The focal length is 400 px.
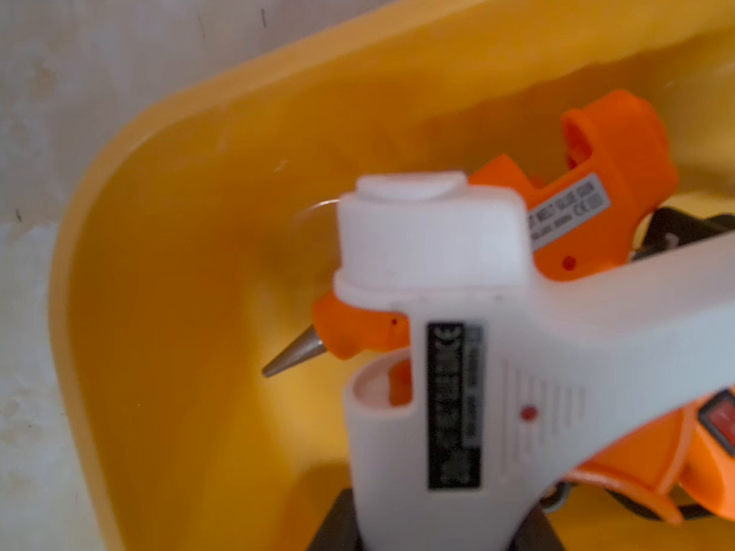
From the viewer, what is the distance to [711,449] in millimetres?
78

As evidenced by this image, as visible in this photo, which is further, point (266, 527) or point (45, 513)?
point (45, 513)

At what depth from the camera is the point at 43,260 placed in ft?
0.622

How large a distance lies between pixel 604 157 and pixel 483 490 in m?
0.073

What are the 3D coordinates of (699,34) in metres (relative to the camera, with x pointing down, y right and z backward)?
(-0.065, 0.095, -0.103)

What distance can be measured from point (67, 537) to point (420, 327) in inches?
8.55

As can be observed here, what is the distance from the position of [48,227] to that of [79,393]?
0.113 metres

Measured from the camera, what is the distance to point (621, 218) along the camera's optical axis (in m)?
0.086

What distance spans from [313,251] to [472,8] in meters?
0.094

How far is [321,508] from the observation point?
0.159 metres

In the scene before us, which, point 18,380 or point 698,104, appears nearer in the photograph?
point 698,104

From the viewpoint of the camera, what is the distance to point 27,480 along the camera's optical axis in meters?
0.200

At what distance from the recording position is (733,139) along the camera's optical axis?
11.1cm

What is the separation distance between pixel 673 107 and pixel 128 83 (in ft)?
0.649

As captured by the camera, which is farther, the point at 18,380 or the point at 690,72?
the point at 18,380

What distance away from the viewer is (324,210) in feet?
0.496

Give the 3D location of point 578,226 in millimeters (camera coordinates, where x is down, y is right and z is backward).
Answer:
(-11, 50, -88)

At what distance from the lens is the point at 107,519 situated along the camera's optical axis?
104 millimetres

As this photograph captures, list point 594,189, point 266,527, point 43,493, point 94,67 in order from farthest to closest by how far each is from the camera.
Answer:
point 43,493, point 94,67, point 266,527, point 594,189

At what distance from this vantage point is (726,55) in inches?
4.25

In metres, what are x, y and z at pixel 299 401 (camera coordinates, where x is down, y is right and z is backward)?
(0.045, -0.024, -0.159)

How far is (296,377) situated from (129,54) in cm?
13.3

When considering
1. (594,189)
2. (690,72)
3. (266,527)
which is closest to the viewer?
(594,189)
